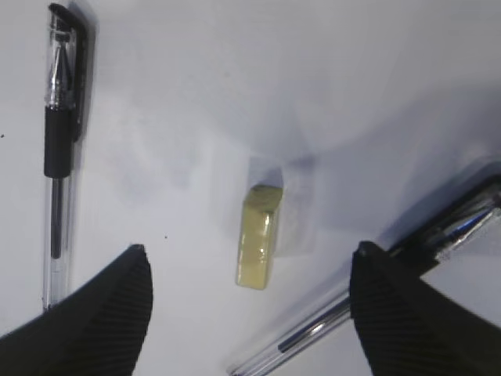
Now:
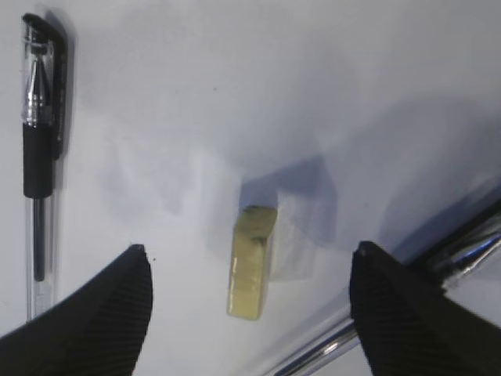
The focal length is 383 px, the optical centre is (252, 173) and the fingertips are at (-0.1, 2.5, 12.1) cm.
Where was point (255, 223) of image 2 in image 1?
[262, 199]
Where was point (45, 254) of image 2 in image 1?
[61, 232]
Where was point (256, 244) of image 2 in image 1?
[264, 218]
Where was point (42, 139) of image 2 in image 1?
[63, 121]
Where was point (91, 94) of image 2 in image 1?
[109, 79]
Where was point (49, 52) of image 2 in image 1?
[72, 40]
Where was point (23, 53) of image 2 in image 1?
[48, 40]
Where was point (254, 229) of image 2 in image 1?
[261, 205]
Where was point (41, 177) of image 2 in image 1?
[60, 158]
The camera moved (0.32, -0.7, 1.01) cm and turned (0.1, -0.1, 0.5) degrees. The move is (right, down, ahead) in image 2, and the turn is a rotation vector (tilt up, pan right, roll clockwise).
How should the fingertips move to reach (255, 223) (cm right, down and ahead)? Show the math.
In image 1: (262, 199)
Lens distortion: small
With the camera's turn undone = (262, 199) rotated by (-0.1, 0.1, -0.5) degrees = (263, 200)
Shift in y = 200 - 223 = -23 px
Pixels from centre = 200 - 173 = 27 px
Depth = (focal length * move down - pixels from centre * move ahead) / shift = (383 * (-0.7) - 27 * 1.01) / (-23) = (-268.1 - 27.27) / (-23) = -295.37 / (-23) = 12.8 cm
Right of the camera = (x - centre x) * depth / focal length = (255 - 252) * 12.8 / 383 = 0.1 cm
Down from the camera = (y - centre y) * depth / focal length = (223 - 173) * 12.8 / 383 = 1.7 cm
Offset = (right, down, depth) - fingertips = (0.1, 1.7, 12.8) - (-0.1, 2.5, 12.1) = (0.2, -0.8, 0.7) cm
Between the fingers? maybe
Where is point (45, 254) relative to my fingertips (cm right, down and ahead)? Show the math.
In image 1: (61, 232)
Lens distortion: small
With the camera's turn undone = (61, 232) rotated by (-0.1, 0.1, -0.5) degrees = (62, 234)
Shift in y = 234 - 254 = -20 px
Pixels from centre = 234 - 173 = 61 px
Depth = (focal length * move down - pixels from centre * move ahead) / shift = (383 * (-0.7) - 61 * 1.01) / (-20) = (-268.1 - 61.61) / (-20) = -329.71 / (-20) = 16.5 cm
Right of the camera = (x - centre x) * depth / focal length = (45 - 252) * 16.5 / 383 = -8.9 cm
Down from the camera = (y - centre y) * depth / focal length = (254 - 173) * 16.5 / 383 = 3.5 cm
Offset = (right, down, depth) - fingertips = (-8.9, 3.5, 16.5) - (-0.1, 2.5, 12.1) = (-8.8, 1.0, 4.4) cm
Between the fingers? no
